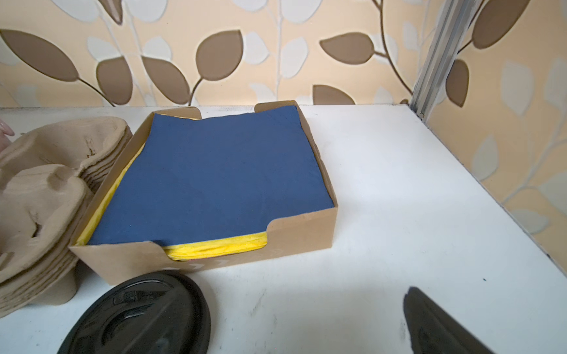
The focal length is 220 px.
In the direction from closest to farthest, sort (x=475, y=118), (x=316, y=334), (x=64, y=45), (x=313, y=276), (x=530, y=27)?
1. (x=316, y=334)
2. (x=313, y=276)
3. (x=530, y=27)
4. (x=475, y=118)
5. (x=64, y=45)

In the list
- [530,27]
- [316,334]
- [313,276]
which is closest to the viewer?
[316,334]

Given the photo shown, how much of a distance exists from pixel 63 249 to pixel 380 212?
281mm

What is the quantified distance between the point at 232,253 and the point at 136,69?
447 mm

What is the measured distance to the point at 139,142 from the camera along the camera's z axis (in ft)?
0.905

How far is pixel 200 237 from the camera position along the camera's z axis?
0.181 m

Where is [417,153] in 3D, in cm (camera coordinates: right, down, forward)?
(20.9, -3.5, 32.9)

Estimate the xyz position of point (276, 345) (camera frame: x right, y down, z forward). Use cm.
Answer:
(-0.4, 11.7, 16.5)

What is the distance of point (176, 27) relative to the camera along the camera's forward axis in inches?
16.10

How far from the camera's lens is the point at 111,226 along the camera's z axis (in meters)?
0.187

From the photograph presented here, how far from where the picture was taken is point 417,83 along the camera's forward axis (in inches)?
18.14

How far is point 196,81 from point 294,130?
0.295 m

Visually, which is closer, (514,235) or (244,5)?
(514,235)

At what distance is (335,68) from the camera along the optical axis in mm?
447

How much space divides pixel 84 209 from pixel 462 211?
37.7cm

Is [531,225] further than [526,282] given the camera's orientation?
Yes

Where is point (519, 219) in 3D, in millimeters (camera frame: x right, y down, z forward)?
(333, 56, 291)

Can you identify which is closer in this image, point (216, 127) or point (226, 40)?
point (216, 127)

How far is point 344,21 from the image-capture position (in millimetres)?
396

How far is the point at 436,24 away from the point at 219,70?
425 mm

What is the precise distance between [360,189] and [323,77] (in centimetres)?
27.9

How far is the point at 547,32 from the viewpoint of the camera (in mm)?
255

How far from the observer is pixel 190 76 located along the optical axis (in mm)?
461
